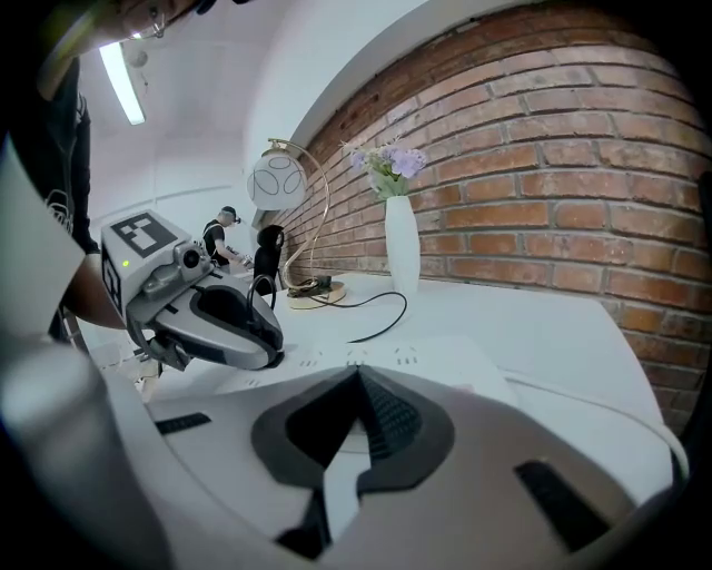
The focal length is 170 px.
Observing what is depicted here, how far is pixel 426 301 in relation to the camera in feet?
1.049

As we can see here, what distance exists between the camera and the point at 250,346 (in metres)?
0.117

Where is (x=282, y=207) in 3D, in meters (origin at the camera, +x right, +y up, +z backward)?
(-0.164, 0.170, -0.327)

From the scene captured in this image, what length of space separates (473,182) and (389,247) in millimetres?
247

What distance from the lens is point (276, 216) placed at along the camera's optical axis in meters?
1.527

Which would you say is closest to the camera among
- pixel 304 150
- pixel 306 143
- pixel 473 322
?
pixel 473 322

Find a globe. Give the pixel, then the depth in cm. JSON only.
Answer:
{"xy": [279, 184], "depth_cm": 28.2}

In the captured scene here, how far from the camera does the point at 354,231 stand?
0.662 metres

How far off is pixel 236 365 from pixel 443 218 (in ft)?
1.558

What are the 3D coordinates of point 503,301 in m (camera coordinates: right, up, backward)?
(0.271, -0.029, -0.254)

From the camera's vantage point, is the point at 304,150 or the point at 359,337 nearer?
the point at 359,337

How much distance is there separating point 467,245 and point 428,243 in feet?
0.346

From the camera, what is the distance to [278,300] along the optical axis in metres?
0.484

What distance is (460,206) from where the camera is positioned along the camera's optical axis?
33.8 centimetres

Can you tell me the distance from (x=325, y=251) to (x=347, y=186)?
373 millimetres

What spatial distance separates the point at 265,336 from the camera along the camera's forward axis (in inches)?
5.44

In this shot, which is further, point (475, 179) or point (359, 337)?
point (475, 179)

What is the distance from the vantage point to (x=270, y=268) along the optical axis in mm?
1225
